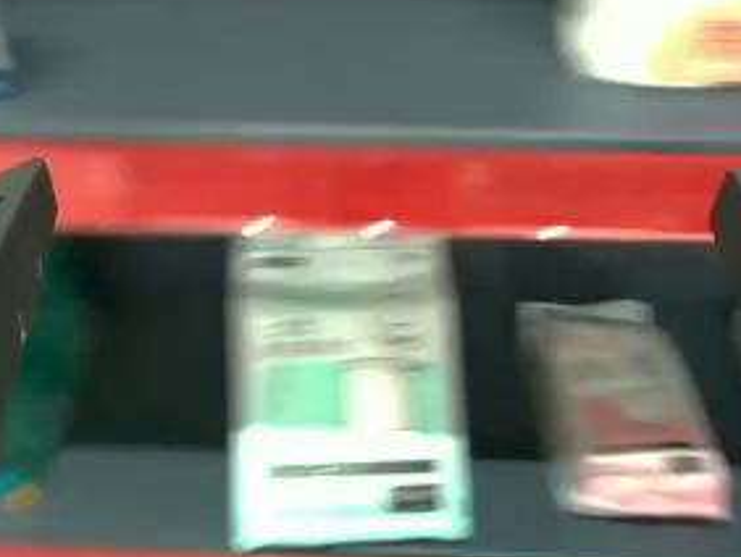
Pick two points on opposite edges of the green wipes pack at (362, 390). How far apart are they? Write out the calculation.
Physical size ≈ 18.1 cm
Edge pixels: (236, 393), (459, 389)
Size in the image = sqrt((459 - 236)^2 + (393 - 389)^2) = 223 px
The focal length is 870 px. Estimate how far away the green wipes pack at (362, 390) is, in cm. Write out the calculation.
Distance from the camera = focal length * physical size / size in the image = 870 * 18.1 / 223 = 70.6 cm
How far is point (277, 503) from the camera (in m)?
0.673
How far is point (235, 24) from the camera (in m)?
0.481
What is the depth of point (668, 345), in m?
0.767
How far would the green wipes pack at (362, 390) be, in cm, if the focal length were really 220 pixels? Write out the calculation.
Distance from the camera = focal length * physical size / size in the image = 220 * 18.1 / 223 = 17.9 cm
